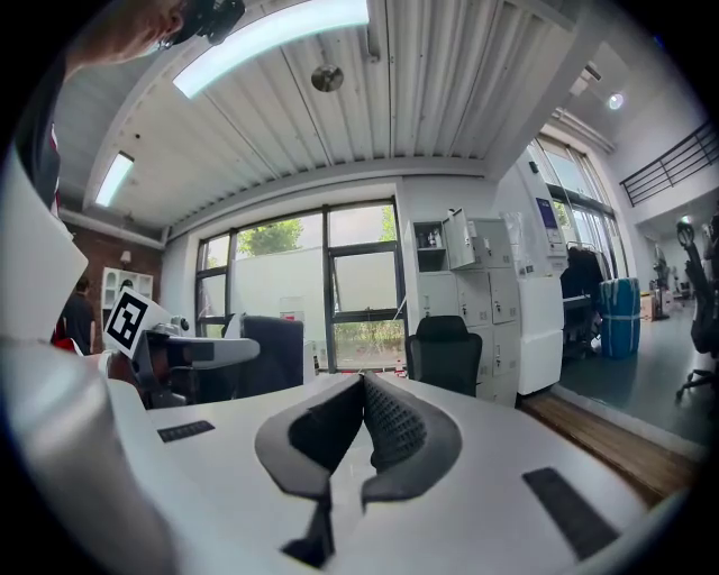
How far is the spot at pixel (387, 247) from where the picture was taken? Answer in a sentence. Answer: From the viewpoint of this photo, the spot at pixel (387, 247) is 208.4 centimeters away.
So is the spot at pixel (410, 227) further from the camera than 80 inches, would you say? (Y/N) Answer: N.
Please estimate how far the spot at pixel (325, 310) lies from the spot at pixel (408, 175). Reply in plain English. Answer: Straight-line distance, the spot at pixel (325, 310) to the spot at pixel (408, 175): 200.3 centimeters.
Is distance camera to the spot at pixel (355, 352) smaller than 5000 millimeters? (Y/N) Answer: Y.
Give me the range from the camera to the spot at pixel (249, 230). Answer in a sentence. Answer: From the lens, the spot at pixel (249, 230) is about 241.9 centimeters away.
